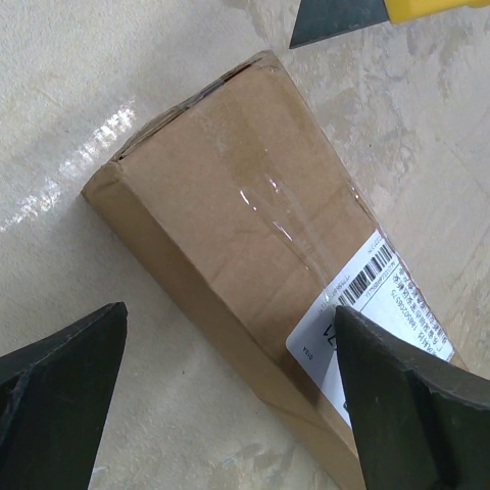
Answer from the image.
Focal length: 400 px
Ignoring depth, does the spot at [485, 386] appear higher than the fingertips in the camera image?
no
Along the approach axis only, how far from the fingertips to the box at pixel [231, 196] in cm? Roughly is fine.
2 centimeters
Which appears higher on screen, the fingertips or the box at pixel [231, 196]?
the box at pixel [231, 196]
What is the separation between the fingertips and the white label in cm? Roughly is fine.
6 centimeters
